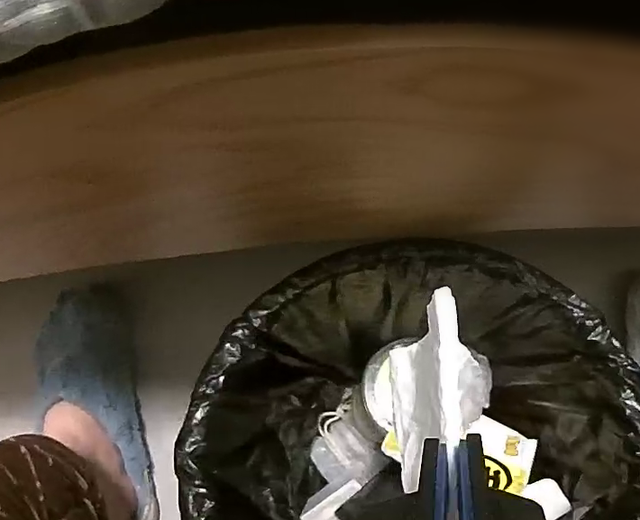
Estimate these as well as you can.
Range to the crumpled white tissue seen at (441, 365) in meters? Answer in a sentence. The crumpled white tissue seen at (441, 365) sits 0.14 m from the camera.
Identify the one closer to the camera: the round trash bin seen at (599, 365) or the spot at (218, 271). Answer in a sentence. Between the round trash bin seen at (599, 365) and the spot at (218, 271), the one that comes first in depth is the round trash bin seen at (599, 365).
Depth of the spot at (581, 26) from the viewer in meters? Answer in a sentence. The z-distance from the camera to the spot at (581, 26) is 0.17 m.
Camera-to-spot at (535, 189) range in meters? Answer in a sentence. The estimated depth of the spot at (535, 189) from the camera is 0.28 m.
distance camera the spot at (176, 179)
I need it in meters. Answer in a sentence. The depth of the spot at (176, 179) is 0.25 m.
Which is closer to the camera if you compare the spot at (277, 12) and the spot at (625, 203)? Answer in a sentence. Depth-wise, of the spot at (277, 12) and the spot at (625, 203), the nearer is the spot at (277, 12).
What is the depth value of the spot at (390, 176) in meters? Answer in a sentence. The distance from the camera to the spot at (390, 176) is 0.26 m.
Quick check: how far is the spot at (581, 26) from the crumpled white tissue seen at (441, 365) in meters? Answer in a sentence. The spot at (581, 26) and the crumpled white tissue seen at (441, 365) sit about 0.13 m from each other.
